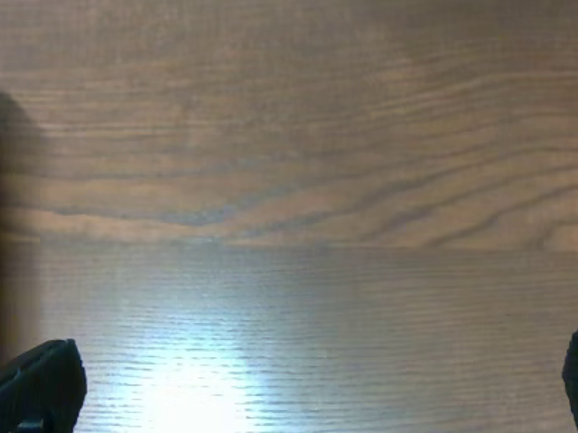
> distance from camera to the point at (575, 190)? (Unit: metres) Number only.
0.308
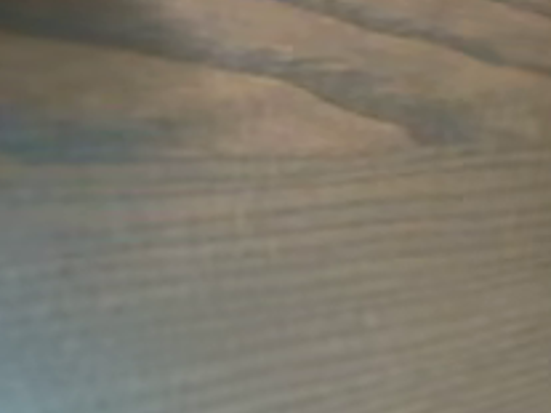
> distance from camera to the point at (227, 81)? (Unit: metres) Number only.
0.172
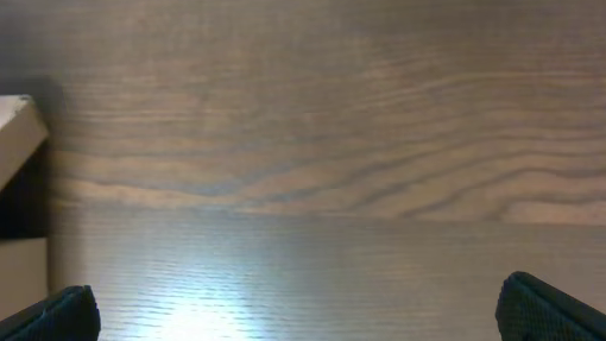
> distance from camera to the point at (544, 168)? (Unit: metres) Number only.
0.320
